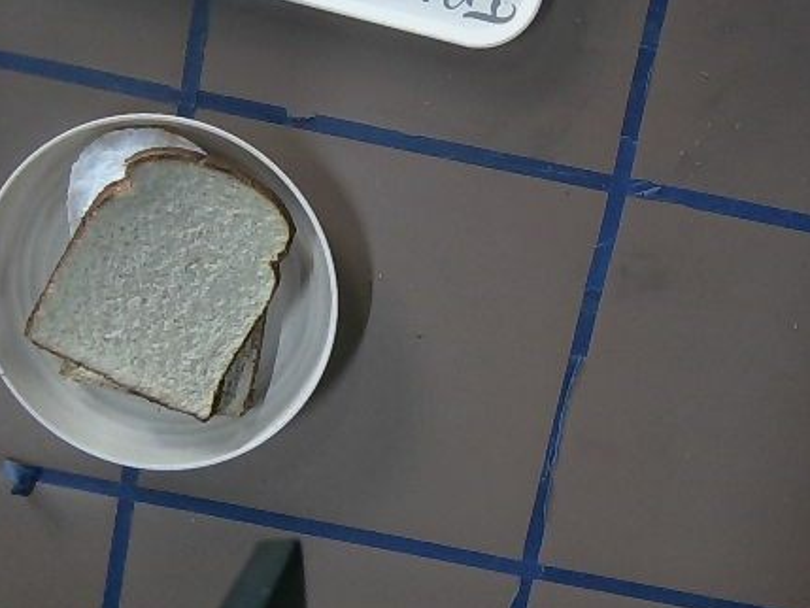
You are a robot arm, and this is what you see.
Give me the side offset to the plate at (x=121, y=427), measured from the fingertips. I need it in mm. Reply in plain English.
It comes to 232 mm left.
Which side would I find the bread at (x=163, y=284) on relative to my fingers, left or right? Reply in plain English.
It's left for the bread at (x=163, y=284).
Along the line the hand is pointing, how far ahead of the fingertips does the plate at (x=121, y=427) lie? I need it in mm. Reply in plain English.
Looks like 338 mm.
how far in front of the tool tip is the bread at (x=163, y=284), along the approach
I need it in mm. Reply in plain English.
Close to 304 mm.
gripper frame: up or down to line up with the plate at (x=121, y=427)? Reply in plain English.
It's down in the gripper's frame.
